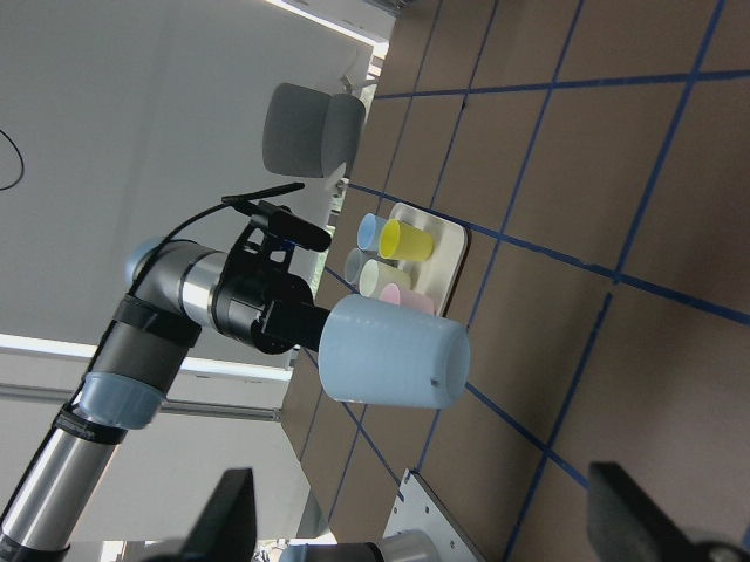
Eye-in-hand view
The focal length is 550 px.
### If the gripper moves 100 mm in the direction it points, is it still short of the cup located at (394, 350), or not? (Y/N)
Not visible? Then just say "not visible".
Y

